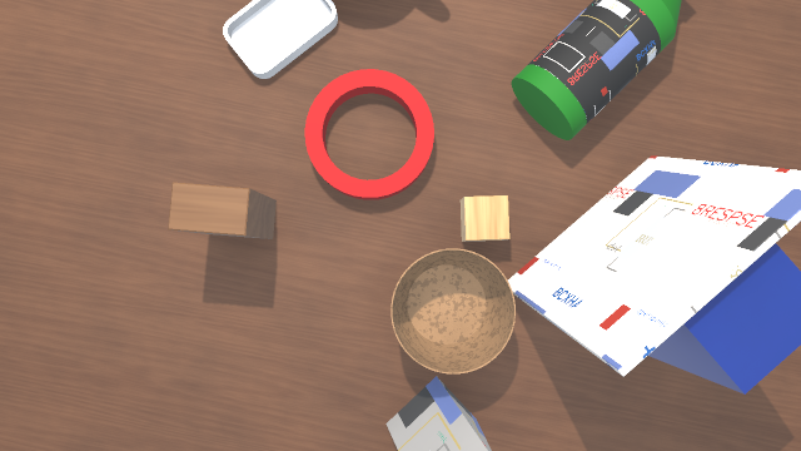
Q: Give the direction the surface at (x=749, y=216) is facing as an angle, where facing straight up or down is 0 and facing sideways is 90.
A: 75°
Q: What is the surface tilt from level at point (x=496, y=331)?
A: 79°
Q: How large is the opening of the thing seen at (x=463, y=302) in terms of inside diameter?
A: 8.9 centimeters
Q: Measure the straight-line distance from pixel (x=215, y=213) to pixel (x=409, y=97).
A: 18.4 centimeters
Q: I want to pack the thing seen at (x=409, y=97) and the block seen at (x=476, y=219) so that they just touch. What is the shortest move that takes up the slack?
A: 3.9 centimeters
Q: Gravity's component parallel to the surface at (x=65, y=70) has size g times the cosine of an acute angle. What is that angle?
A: 90°
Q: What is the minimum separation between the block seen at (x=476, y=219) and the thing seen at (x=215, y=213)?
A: 15.3 centimeters
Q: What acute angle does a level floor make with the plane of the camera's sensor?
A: 3°
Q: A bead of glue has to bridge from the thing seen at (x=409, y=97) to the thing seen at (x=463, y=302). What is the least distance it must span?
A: 5.8 centimeters
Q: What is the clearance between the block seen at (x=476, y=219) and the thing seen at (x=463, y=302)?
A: 1.0 centimeters
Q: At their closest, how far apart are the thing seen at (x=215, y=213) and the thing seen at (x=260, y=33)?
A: 10.1 centimeters
